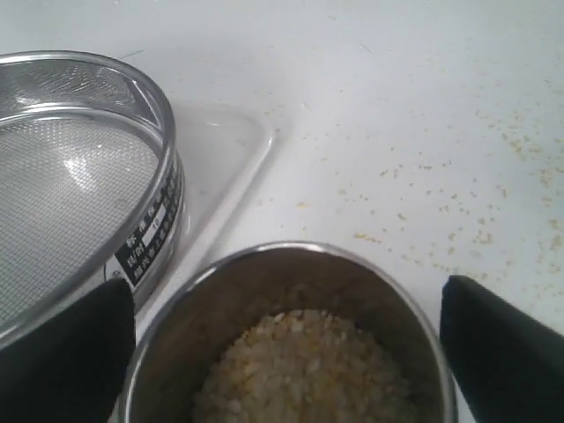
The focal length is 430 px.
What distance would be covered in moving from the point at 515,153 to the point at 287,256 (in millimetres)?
164

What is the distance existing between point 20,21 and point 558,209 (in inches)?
20.63

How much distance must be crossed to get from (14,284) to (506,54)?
0.327 metres

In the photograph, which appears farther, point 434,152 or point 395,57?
point 395,57

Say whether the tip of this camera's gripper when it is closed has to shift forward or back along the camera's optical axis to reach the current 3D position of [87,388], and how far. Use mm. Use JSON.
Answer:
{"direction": "back", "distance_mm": 27}

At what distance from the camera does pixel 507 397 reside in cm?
8.7

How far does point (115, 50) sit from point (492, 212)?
13.07 inches

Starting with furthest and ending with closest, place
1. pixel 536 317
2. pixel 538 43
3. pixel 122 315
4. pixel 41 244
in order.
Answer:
pixel 538 43 > pixel 41 244 > pixel 536 317 > pixel 122 315

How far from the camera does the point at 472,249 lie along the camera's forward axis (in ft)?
0.634

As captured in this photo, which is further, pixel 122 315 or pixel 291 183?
pixel 291 183

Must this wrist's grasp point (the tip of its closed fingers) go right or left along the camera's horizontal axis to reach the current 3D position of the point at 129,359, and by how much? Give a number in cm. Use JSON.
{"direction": "left", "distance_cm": 4.0}

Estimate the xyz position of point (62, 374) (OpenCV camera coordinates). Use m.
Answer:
(-0.041, 0.034, 0.083)

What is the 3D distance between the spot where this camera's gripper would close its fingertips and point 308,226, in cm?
9.5

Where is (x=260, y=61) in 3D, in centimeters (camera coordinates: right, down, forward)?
(-1.6, -10.1, 33.7)

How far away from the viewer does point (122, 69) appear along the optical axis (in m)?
0.245

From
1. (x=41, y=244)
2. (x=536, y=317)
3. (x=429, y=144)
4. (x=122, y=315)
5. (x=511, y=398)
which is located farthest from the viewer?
(x=429, y=144)

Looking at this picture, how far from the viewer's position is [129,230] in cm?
15.8

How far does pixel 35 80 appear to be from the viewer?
0.902ft

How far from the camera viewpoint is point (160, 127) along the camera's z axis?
0.704ft

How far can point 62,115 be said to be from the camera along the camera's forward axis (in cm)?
28.0

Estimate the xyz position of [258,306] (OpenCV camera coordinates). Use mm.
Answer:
(-7, 38, 143)

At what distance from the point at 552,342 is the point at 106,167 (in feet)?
0.771

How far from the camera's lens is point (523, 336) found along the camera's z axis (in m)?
0.084

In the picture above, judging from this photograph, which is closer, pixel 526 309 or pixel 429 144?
pixel 526 309

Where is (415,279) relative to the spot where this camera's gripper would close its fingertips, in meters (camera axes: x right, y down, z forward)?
(0.056, 0.006, 0.066)

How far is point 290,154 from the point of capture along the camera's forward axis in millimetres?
252

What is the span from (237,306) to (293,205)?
0.093 m
